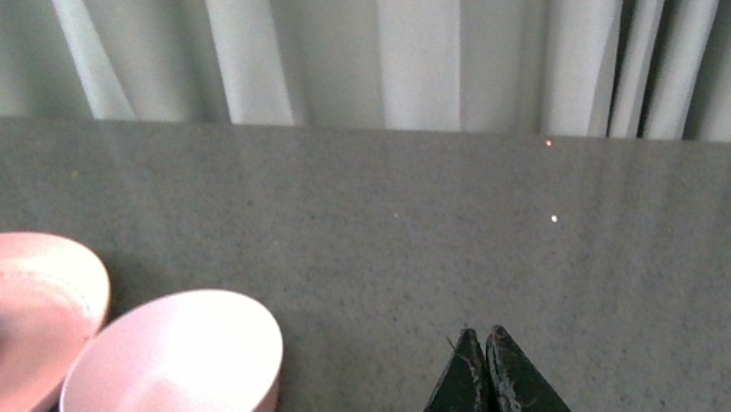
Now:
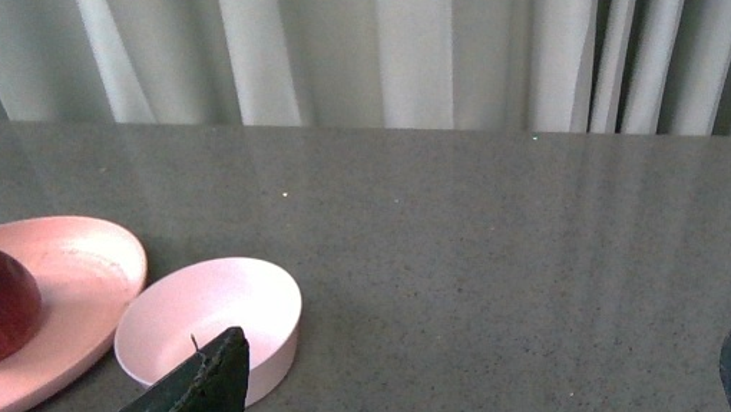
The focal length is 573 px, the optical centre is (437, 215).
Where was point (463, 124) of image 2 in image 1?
[471, 125]
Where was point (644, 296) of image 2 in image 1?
[676, 336]
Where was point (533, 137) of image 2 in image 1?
[547, 141]
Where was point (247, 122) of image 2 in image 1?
[235, 120]
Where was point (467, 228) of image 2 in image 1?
[475, 250]
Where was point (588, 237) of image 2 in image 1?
[610, 262]
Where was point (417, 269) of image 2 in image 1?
[418, 298]
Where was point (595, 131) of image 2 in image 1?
[616, 135]
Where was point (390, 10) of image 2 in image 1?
[392, 1]
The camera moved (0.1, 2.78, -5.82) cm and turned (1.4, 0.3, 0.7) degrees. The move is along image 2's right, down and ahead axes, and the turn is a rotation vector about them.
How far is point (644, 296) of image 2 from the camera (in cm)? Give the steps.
In image 1: (676, 336)
Lens distortion: small
With the camera's turn undone = (676, 336) rotated by (-1.4, -0.3, -0.7) degrees = (675, 347)
Shift in y = 347 - 296 = 51 px
Pixels from centre = 347 - 215 = 132 px
Depth = (focal length * move down - pixels from centre * move ahead) / shift = (573 * 2.78 - 132 * (-5.82)) / 51 = (1592.94 - (-768.24)) / 51 = 2361.18 / 51 = 46.3 cm
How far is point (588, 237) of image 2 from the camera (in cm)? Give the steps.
In image 1: (610, 262)
Lens distortion: small
With the camera's turn undone = (610, 262) rotated by (-1.4, -0.3, -0.7) degrees = (608, 274)
Shift in y = 274 - 237 = 37 px
Pixels from centre = 274 - 215 = 59 px
Depth = (focal length * move down - pixels from centre * move ahead) / shift = (573 * 2.78 - 59 * (-5.82)) / 37 = (1592.94 - (-343.38)) / 37 = 1936.32 / 37 = 52.3 cm
